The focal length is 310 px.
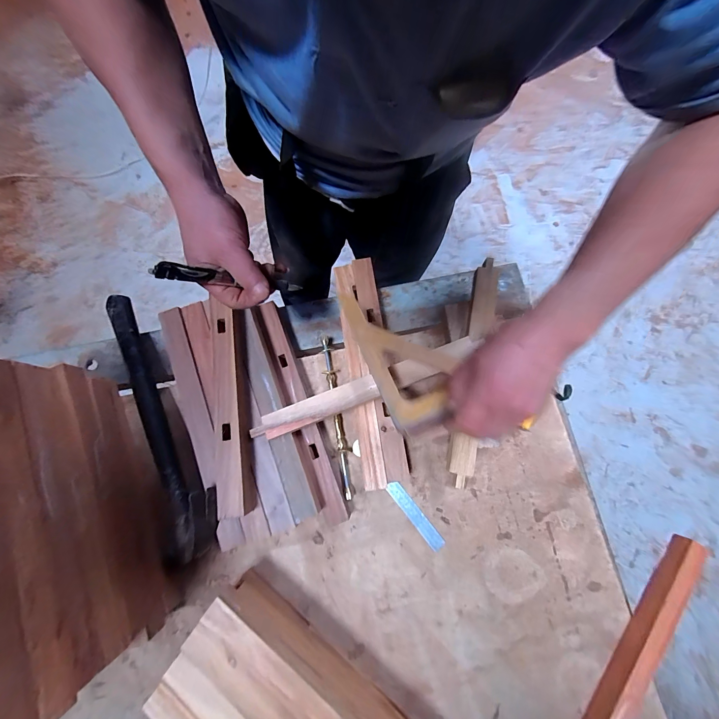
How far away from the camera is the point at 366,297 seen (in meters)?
0.464

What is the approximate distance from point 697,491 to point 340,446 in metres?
1.444

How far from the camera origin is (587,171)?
1.314 meters

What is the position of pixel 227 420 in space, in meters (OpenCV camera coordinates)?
(-0.160, 0.074, 0.377)

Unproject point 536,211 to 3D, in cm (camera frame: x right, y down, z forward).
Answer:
(75.0, -62.9, 132.2)

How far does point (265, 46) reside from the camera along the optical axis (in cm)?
24.5

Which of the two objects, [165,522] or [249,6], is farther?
[165,522]

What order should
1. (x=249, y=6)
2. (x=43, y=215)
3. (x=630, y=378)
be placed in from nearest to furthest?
(x=249, y=6), (x=630, y=378), (x=43, y=215)

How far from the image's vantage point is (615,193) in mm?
289

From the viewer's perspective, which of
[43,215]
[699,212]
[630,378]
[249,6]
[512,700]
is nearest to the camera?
[249,6]

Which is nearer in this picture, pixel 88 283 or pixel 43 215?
pixel 88 283

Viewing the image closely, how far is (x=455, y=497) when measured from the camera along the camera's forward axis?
16.83 inches

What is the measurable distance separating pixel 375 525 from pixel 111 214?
1685 millimetres

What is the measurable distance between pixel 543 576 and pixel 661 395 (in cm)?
119.5

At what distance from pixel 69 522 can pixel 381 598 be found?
1.202 feet

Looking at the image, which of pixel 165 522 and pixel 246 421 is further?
pixel 165 522

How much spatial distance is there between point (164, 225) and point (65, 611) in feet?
4.758

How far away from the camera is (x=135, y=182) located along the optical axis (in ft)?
4.618

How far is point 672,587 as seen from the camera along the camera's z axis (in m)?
0.364

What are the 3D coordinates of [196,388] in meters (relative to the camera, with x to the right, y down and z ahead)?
(-0.218, 0.039, 0.417)

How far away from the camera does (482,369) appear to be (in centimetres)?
29.9

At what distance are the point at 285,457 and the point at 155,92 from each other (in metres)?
0.389

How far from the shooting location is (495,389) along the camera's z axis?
0.933 feet
